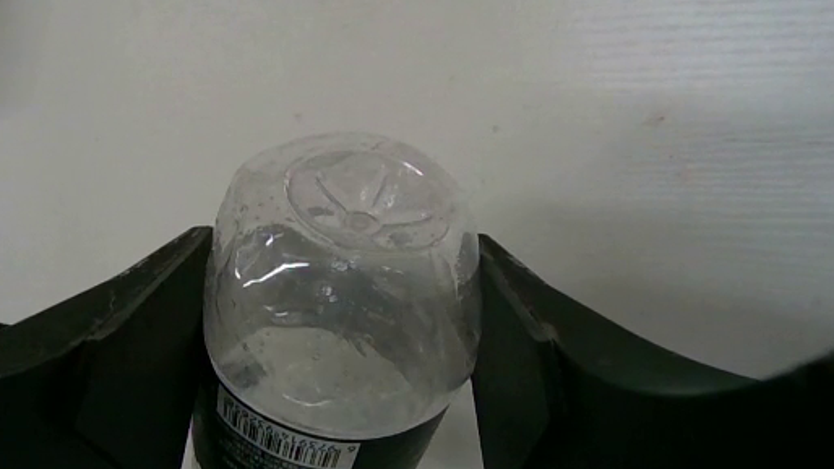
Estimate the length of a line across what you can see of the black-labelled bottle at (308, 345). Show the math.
True size ≈ 5.1 cm
Opposite edges: (205, 336), (475, 360)
Apparent size = √((475 - 205)² + (360 - 336)²) = 271 px
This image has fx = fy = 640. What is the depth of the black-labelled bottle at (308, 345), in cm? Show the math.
Depth = focal length · true size / apparent size = 640 · 5.1 / 271 = 12.0 cm
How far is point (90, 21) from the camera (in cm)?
47.1
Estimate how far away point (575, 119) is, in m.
0.251
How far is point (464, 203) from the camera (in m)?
0.286
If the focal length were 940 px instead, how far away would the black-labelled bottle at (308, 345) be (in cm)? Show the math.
Depth = focal length · true size / apparent size = 940 · 5.1 / 271 = 17.7 cm
